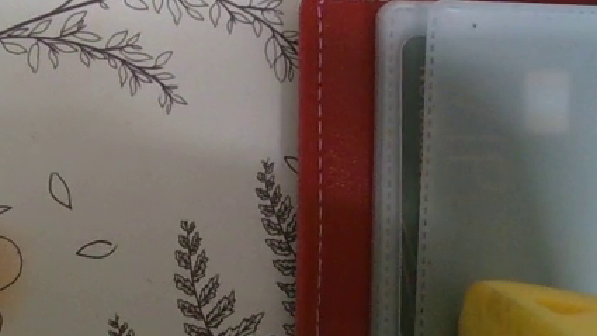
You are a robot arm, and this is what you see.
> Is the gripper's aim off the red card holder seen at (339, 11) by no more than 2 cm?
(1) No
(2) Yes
1
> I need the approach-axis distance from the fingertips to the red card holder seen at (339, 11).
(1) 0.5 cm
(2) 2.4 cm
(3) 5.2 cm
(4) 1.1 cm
2
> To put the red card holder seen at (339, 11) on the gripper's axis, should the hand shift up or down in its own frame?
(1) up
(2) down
1
